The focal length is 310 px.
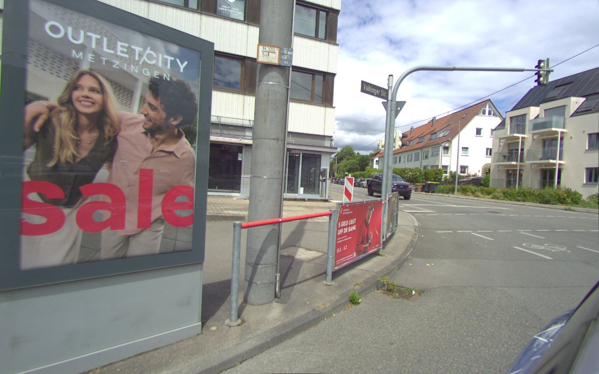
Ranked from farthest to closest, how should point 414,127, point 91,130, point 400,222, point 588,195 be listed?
point 414,127
point 588,195
point 400,222
point 91,130

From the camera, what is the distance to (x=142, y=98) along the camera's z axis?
245 cm

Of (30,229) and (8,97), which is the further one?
(30,229)

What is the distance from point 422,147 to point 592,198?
35.3m

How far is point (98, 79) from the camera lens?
2257mm

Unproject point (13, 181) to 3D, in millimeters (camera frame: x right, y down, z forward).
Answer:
(-1761, -11, 1935)

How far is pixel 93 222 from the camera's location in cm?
226

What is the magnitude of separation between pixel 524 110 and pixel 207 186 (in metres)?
38.5

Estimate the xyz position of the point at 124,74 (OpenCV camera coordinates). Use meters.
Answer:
(-1.31, -0.80, 2.37)

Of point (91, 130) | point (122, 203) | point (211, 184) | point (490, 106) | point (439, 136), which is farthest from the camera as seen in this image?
point (439, 136)

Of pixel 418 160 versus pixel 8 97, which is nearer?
pixel 8 97

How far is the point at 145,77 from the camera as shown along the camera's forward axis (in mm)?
2456

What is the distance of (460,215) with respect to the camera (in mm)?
12477

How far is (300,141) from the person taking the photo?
14832 millimetres

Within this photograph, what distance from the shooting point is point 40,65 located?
203 cm

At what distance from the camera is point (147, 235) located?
624 centimetres

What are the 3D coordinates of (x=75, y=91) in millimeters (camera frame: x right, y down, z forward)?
(-1523, -612, 2144)

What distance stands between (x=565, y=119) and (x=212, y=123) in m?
35.3

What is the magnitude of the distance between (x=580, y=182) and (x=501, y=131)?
988 centimetres

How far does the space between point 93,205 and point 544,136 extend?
37.5m

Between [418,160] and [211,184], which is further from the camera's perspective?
[418,160]

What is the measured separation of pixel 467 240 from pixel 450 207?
29.7 feet

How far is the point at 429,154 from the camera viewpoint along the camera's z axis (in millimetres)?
54802
